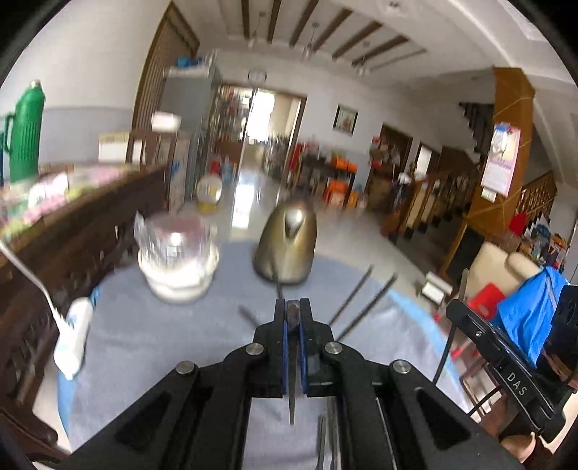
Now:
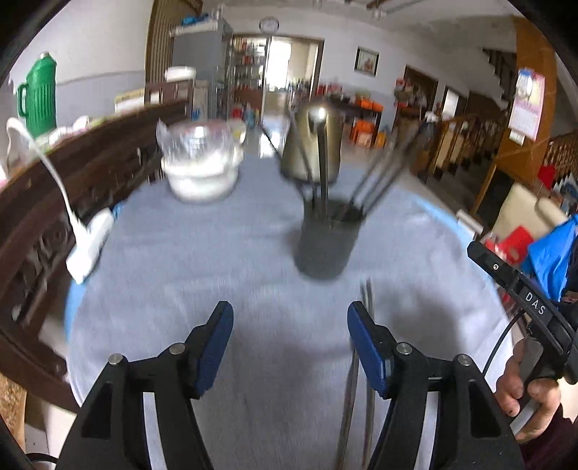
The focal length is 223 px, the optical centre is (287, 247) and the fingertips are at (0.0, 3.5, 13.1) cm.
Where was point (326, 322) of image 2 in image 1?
[297, 433]
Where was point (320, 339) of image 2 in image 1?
[290, 448]
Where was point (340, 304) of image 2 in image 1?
[310, 417]
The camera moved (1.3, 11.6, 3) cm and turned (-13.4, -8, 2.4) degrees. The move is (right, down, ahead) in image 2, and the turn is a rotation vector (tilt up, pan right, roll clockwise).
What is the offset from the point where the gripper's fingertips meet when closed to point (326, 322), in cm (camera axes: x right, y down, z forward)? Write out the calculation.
In image 1: (297, 433)
Lens distortion: too large to triangulate
Depth by eye ≈ 27.5 cm
Right of the camera ≈ 5.0 cm
Down from the camera ≈ 9.8 cm
Offset = (right, down, depth) - fingertips = (5.0, 9.8, 27.5) - (0.0, 3.5, 13.1) = (5.0, 6.3, 14.4) cm
Would closing now pinch that exact spot? no
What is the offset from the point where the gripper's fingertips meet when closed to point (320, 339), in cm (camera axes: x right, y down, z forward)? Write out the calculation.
In image 1: (290, 448)
Lens distortion: too large to triangulate
Depth by eye ≈ 25.6 cm
Right of the camera ≈ 4.0 cm
Down from the camera ≈ 11.4 cm
Offset = (right, down, depth) - fingertips = (4.0, 11.4, 25.6) - (0.0, 3.5, 13.1) = (4.0, 7.9, 12.5) cm
Would closing now pinch that exact spot? no
